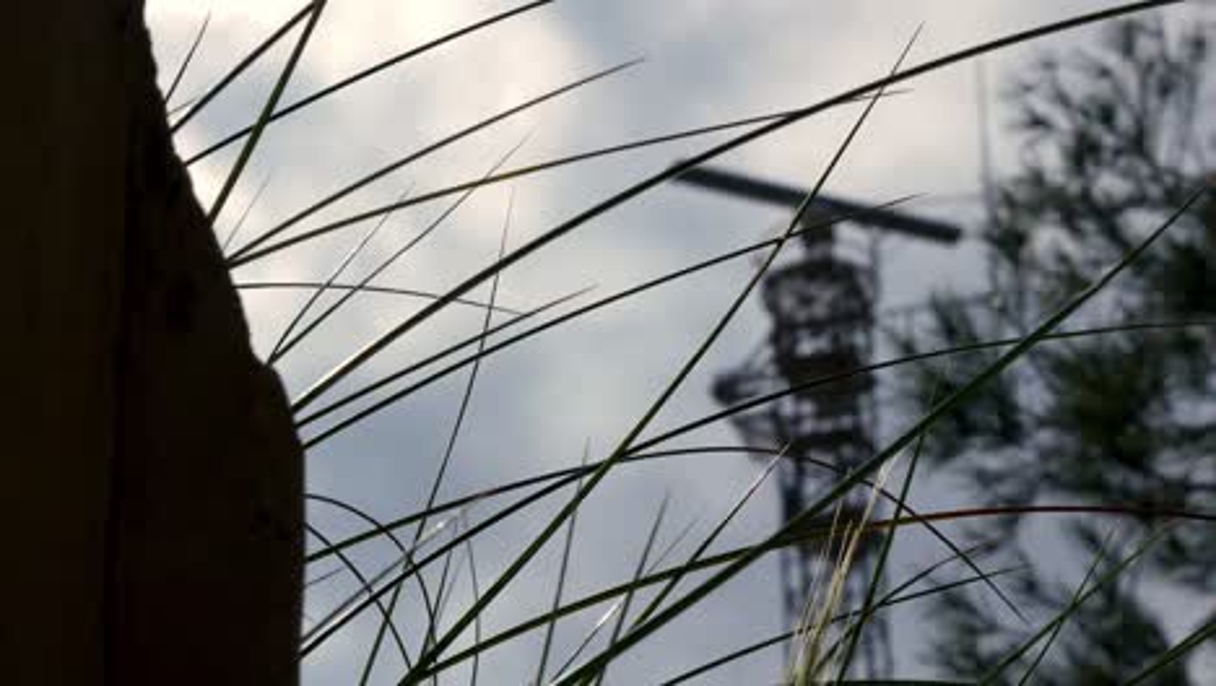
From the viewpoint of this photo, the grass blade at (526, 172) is 4.3 feet away.
